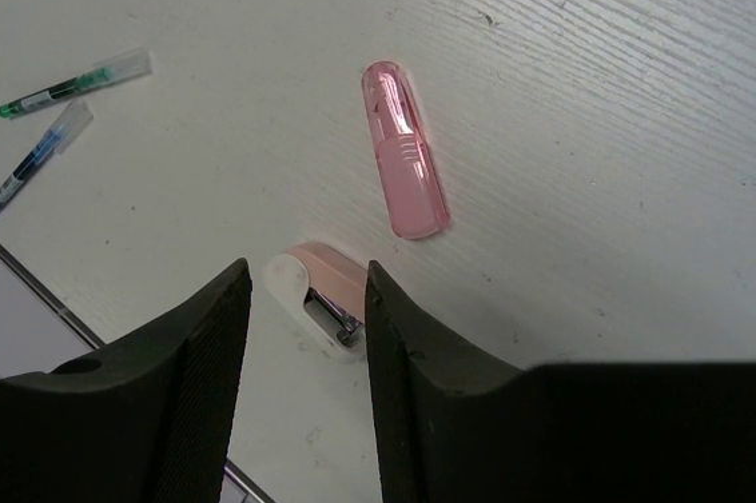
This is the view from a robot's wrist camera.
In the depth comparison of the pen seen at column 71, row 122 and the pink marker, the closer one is the pink marker.
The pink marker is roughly 0.024 m across.
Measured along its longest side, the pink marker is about 0.085 m.
